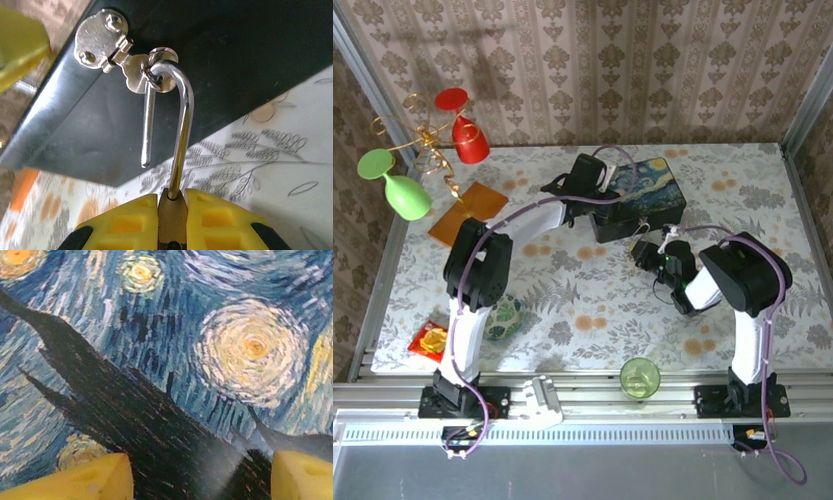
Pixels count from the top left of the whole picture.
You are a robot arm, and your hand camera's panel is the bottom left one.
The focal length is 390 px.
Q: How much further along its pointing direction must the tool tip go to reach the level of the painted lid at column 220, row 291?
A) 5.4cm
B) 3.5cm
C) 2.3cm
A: B
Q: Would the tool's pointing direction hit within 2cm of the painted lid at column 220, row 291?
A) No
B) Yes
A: A
